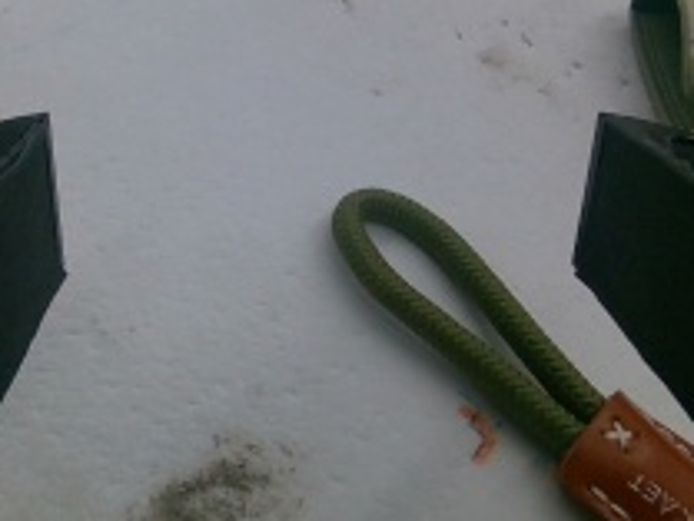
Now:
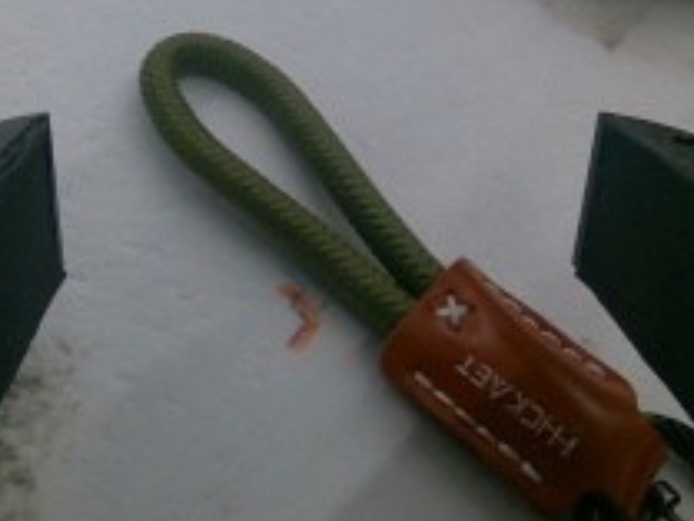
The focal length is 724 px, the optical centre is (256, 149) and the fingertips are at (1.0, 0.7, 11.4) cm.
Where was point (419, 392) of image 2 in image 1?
[597, 504]
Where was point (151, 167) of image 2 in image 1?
[342, 299]
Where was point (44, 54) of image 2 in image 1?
[245, 200]
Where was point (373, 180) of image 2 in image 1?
[536, 320]
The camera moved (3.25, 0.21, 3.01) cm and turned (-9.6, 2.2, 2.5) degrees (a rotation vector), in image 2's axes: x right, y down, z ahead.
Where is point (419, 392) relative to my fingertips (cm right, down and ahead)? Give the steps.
In image 1: (597, 504)
Lens distortion: small
Corrected for the turn = (597, 504) rotated by (9.6, -2.2, -2.5) degrees = (555, 346)
Shift in x = 555 - 419 = 136 px
Pixels from centre = 555 - 256 = 299 px
Depth = (focal length · move right - pixels from centre · move ahead) / shift = (724 · 3.25 - 299 · 3.01) / 136 = (2353 - 899.99) / 136 = 1453.01 / 136 = 10.7 cm
Right of the camera = (x - centre x) · depth / focal length = (419 - 256) · 10.7 / 724 = 2.4 cm
Down from the camera = (y - centre y) · depth / focal length = (392 - 149) · 10.7 / 724 = 3.6 cm
From the fingertips = (right, down, depth) - fingertips = (2.4, 3.6, 10.7) - (1.0, 0.7, 11.4) = (1.4, 2.9, -0.7) cm
Between the fingers? no
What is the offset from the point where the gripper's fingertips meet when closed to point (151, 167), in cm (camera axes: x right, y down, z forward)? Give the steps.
In image 1: (342, 299)
Lens distortion: small
Corrected for the turn = (342, 299) rotated by (9.6, -2.2, -2.5) degrees = (316, 172)
Shift in x = 316 - 151 = 165 px
Pixels from centre = 316 - 256 = 60 px
Depth = (focal length · move right - pixels from centre · move ahead) / shift = (724 · 3.25 - 60 · 3.01) / 165 = (2353 - 180.6) / 165 = 2172.4 / 165 = 13.2 cm
Right of the camera = (x - centre x) · depth / focal length = (151 - 256) · 13.2 / 724 = -1.9 cm
Down from the camera = (y - centre y) · depth / focal length = (167 - 149) · 13.2 / 724 = 0.3 cm
From the fingertips = (right, down, depth) - fingertips = (-1.9, 0.3, 13.2) - (1.0, 0.7, 11.4) = (-2.9, -0.4, 1.8) cm
Between the fingers? no
